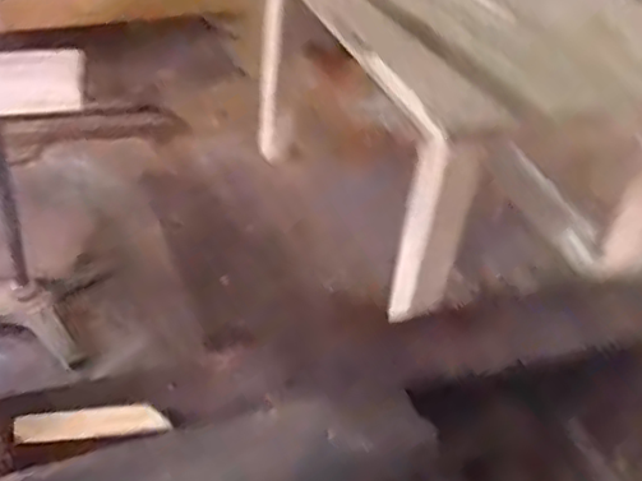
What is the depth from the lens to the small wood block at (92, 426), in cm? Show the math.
Edges: (12, 430), (168, 417)
Physical span parallel to the image plane ≈ 30.7 cm
Span in pixels = √((168 - 12)² + (430 - 417)²) = 157 px
Focal length ≈ 770 px
Distance from the camera = focal length × physical span / span in pixels = 770 × 30.7 / 157 = 150.6 cm
